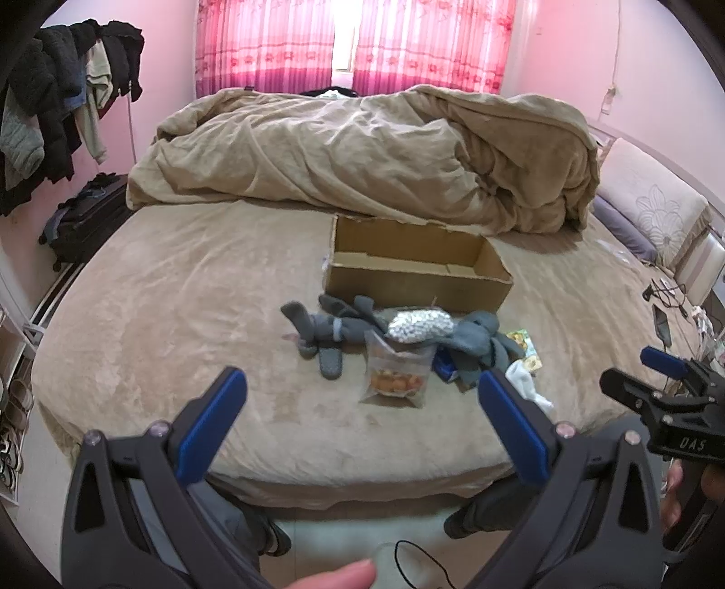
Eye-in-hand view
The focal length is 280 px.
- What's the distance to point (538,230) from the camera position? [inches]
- 26 in.
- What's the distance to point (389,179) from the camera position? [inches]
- 20 in.
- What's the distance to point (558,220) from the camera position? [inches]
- 25 in.
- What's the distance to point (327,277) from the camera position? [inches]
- 13 in.
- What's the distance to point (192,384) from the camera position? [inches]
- 10 in.
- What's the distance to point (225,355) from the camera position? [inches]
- 12 in.
